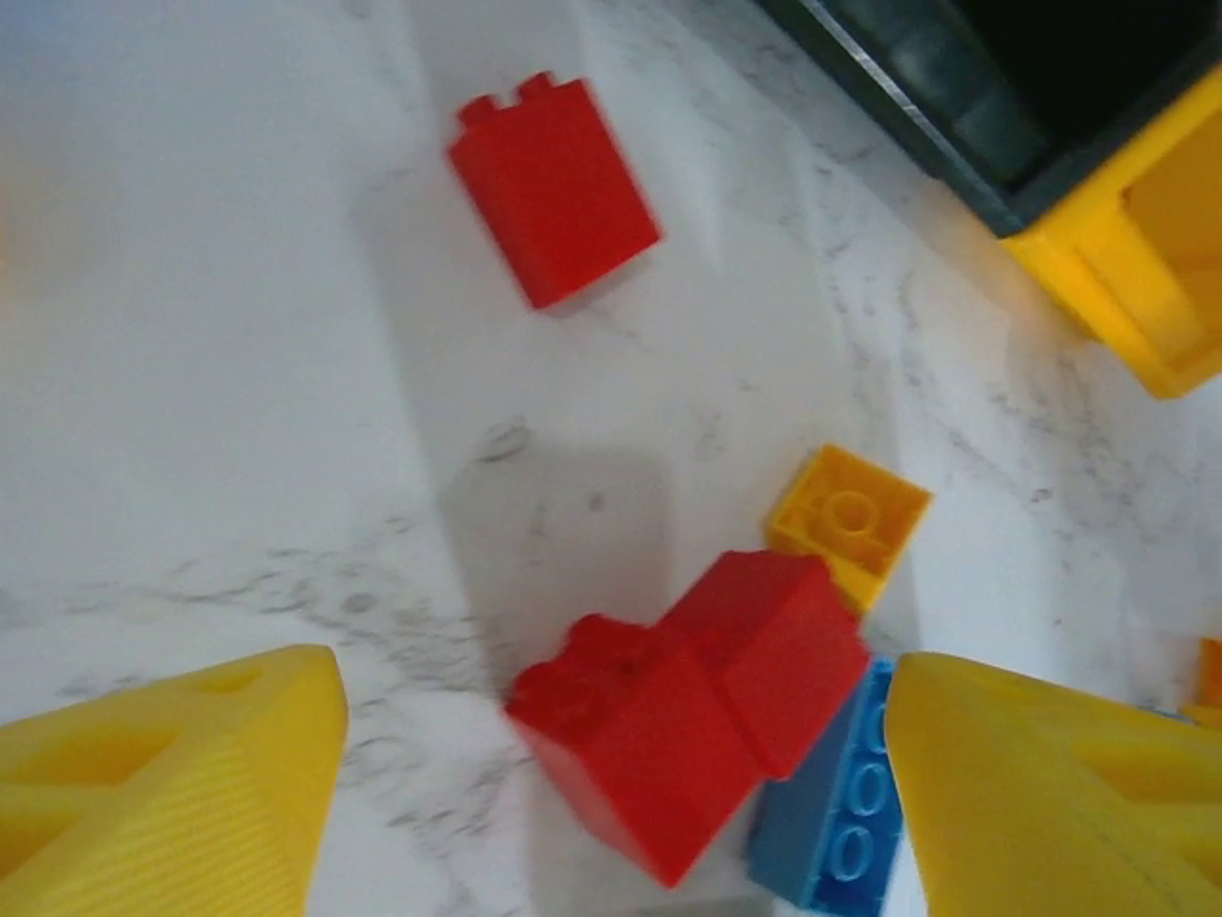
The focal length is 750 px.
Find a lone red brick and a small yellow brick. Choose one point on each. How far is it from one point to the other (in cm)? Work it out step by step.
Lone red brick: pixel (556, 186), depth: about 15.4 cm
Small yellow brick: pixel (850, 522), depth: about 19.7 cm
Difference in the image plane: about 10.5 cm
Depth difference = 19.7 - 15.4 = 4.3 cm
Straight-line distance = sqrt(difference in the image plane^2 + depth difference^2) = sqrt(10.5^2 + 4.3^2) = 11.3 cm
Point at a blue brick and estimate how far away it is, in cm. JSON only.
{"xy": [825, 824], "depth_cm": 18.0}
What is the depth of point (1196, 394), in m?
0.372
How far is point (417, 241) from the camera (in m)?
0.153
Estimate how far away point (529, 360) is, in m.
0.166
